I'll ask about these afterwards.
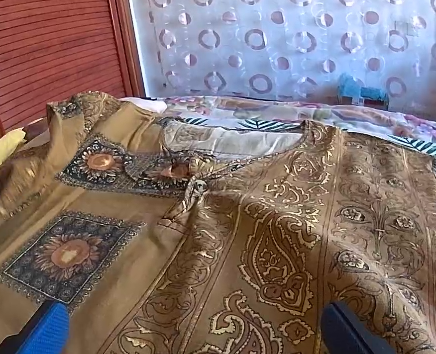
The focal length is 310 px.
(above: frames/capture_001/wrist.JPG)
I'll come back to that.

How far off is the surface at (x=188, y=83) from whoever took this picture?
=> about 2.184 m
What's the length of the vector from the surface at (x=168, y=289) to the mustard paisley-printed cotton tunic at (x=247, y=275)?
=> about 0.050 m
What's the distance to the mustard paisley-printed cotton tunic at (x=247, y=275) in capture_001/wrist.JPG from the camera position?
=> about 0.186 m
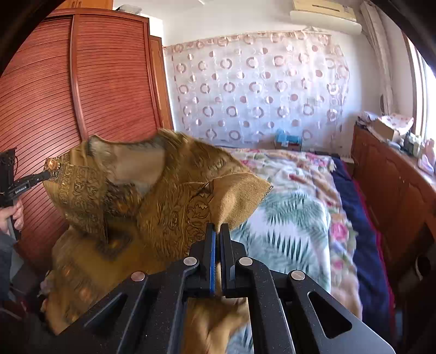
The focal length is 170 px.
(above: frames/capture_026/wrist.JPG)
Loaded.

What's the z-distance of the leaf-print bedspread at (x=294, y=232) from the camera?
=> about 0.314 m
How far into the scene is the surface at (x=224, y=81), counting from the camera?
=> about 1.742 m
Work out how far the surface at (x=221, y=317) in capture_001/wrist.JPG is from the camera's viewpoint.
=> about 0.159 m
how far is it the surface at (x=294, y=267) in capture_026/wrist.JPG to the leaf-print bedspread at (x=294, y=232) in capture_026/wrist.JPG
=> about 0.086 m
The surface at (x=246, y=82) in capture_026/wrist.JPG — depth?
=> about 1.671 m
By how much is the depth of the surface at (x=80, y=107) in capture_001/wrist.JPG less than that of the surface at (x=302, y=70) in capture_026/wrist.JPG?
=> 0.986 m
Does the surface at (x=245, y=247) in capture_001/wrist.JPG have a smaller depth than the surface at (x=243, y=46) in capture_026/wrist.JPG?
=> yes
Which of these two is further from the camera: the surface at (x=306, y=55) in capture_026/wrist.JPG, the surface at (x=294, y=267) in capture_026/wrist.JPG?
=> the surface at (x=306, y=55) in capture_026/wrist.JPG
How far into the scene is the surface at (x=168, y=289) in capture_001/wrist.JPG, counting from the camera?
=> about 0.178 m
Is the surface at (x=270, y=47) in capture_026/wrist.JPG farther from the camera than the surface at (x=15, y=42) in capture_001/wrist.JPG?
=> yes
